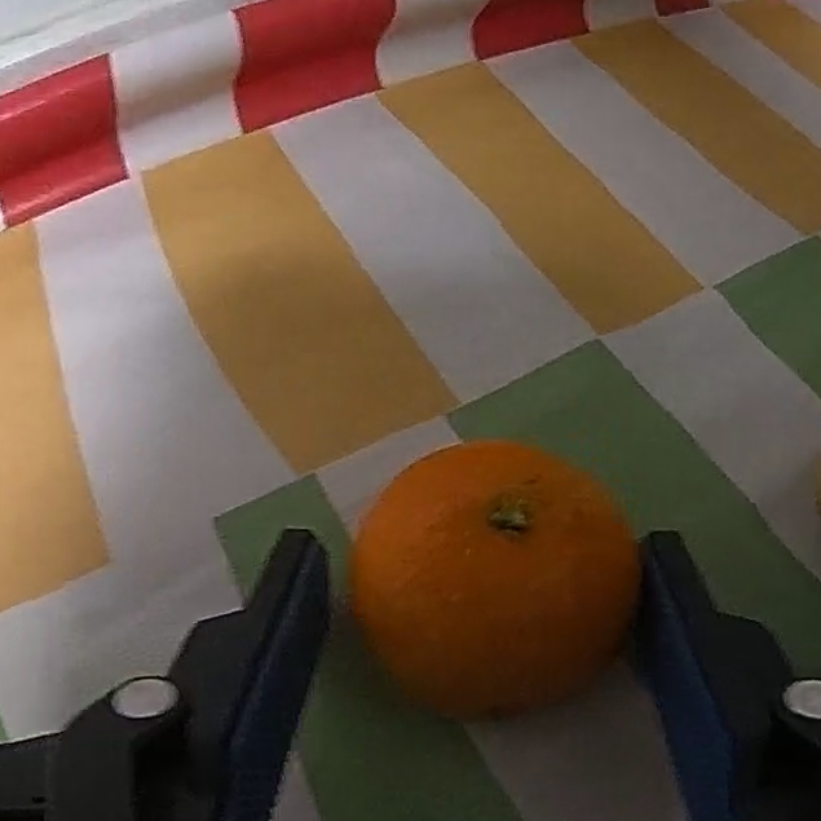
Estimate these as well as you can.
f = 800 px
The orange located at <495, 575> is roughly 4 cm across.
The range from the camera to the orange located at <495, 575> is 10 cm.
